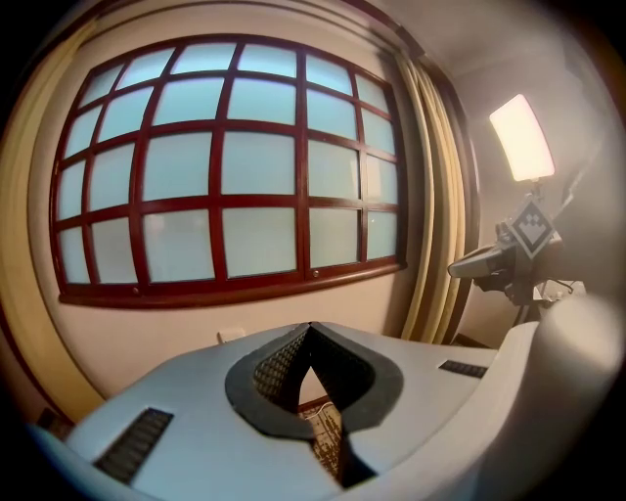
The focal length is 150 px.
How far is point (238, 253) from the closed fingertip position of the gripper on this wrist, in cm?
42.7

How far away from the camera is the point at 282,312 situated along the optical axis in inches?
21.24

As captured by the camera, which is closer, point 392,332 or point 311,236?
point 311,236

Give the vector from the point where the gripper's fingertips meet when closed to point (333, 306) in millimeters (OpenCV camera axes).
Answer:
(90, 214, 514)

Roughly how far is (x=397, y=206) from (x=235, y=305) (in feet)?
2.857

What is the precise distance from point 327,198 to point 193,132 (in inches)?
20.72

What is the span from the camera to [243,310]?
477 millimetres

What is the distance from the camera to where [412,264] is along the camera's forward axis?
0.813 m

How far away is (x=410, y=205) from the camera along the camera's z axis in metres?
0.739

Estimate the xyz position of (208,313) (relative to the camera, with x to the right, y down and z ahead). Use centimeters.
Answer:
(-35.8, 23.4, 43.0)

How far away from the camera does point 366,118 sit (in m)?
0.578

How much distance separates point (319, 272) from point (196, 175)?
54.6 cm

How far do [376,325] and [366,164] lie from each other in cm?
85.8

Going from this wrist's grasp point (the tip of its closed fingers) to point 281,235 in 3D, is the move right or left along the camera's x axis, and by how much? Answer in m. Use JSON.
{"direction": "left", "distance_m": 0.111}

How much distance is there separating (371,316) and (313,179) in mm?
741

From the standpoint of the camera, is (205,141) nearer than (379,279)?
Yes

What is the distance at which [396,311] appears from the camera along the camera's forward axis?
0.821m

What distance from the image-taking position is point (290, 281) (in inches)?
20.67

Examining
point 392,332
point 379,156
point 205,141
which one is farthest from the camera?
point 392,332

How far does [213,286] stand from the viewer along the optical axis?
424mm

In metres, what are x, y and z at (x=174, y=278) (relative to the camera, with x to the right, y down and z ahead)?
(-0.454, 0.105, 0.382)

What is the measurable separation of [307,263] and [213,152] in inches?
19.66

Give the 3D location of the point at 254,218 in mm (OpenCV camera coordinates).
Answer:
(-184, -93, 462)

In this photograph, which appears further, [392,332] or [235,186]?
[392,332]

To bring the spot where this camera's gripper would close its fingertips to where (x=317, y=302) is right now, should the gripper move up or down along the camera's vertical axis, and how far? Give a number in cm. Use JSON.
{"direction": "down", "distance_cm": 18.1}

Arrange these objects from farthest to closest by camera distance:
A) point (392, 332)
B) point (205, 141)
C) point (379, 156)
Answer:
1. point (392, 332)
2. point (379, 156)
3. point (205, 141)

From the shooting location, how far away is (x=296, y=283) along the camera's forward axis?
53.1 centimetres
